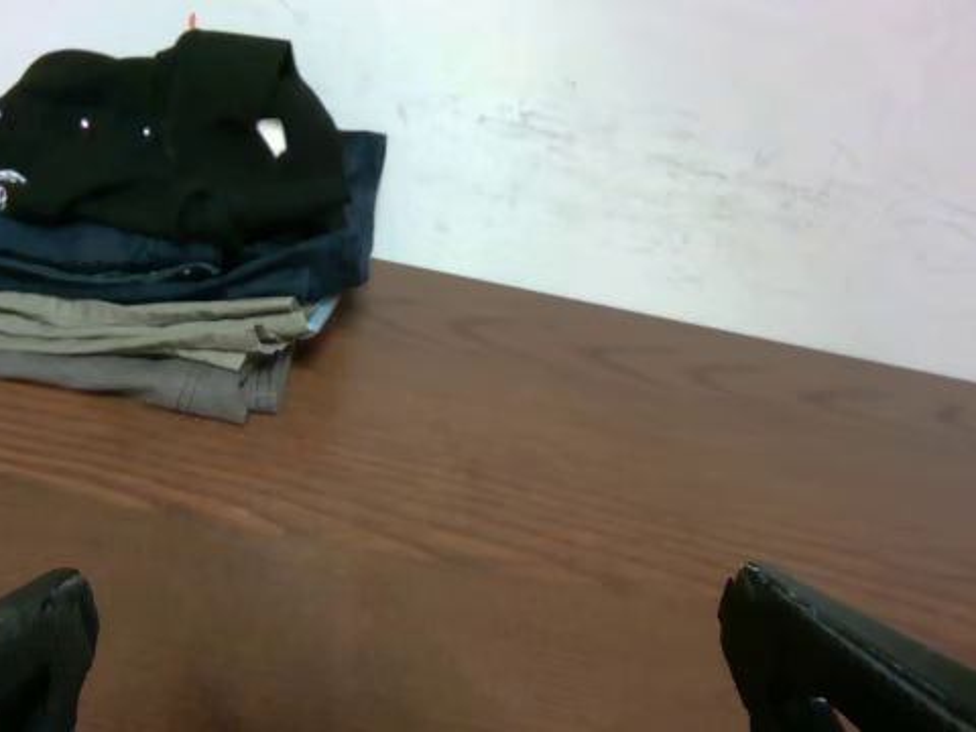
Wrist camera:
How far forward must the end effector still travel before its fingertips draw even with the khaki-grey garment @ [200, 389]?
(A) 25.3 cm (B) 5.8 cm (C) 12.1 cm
(A) 25.3 cm
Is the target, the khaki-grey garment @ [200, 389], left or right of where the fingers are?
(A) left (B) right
(A) left
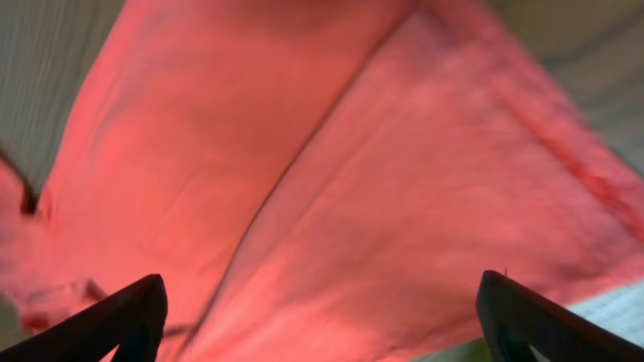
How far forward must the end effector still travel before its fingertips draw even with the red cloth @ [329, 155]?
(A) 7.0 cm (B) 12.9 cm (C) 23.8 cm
(B) 12.9 cm
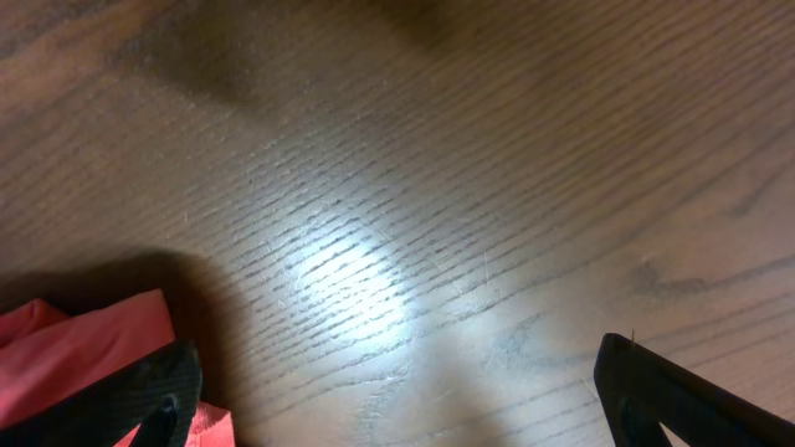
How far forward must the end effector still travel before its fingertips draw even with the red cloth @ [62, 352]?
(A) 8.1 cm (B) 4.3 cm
(B) 4.3 cm
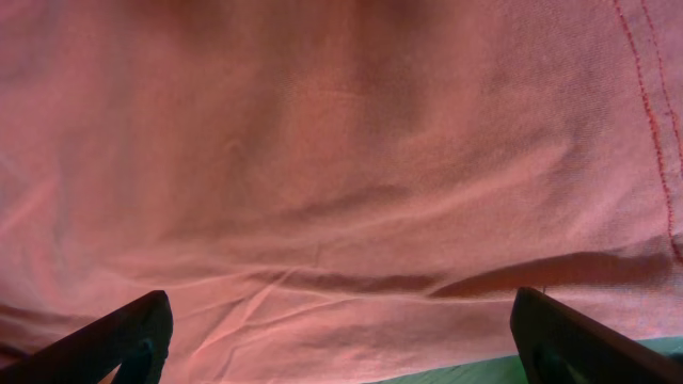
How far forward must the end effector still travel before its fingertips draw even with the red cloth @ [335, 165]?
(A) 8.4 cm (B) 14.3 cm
(A) 8.4 cm
